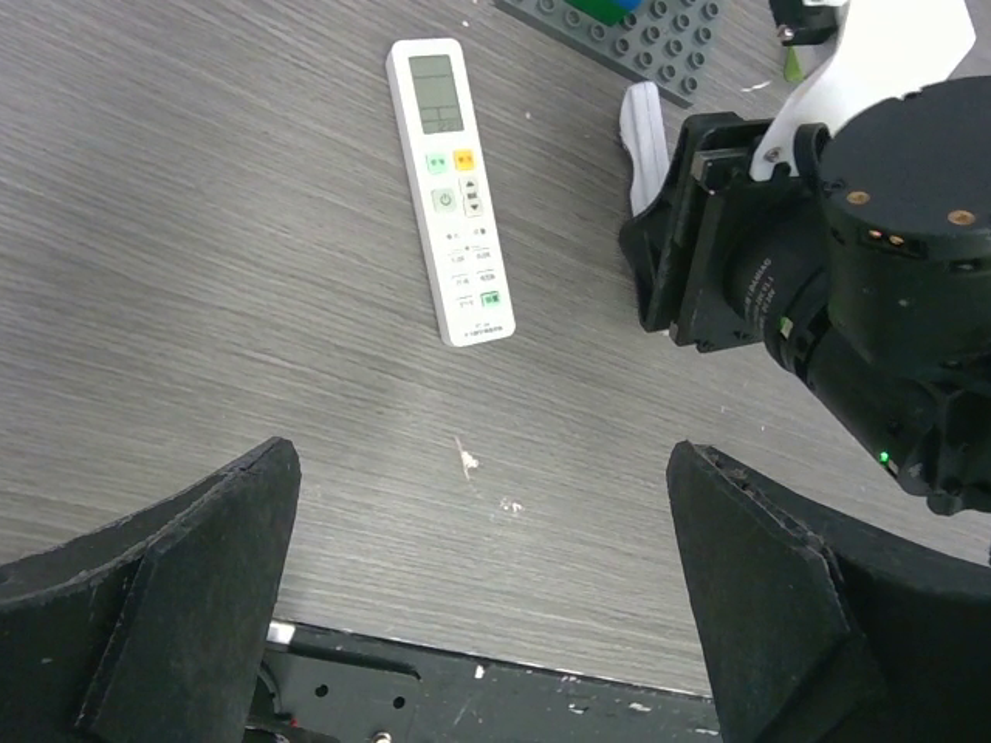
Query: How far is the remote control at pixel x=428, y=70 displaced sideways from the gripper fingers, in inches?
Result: left: 1.4 inches
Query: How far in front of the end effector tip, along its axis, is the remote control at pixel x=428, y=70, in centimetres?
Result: about 23.7 centimetres
